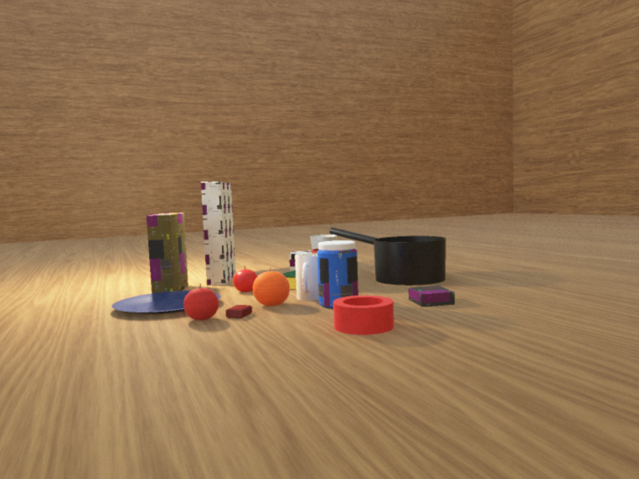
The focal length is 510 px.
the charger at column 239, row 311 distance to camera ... 1.05 meters
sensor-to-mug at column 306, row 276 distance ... 1.20 meters
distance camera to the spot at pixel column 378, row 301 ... 0.97 meters
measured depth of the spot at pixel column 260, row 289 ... 1.13 meters
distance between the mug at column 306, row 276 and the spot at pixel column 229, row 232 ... 0.46 meters
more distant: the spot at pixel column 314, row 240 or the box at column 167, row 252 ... the spot at pixel column 314, row 240
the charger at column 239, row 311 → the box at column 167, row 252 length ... 0.36 meters
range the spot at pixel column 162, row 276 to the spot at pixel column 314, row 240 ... 0.51 meters
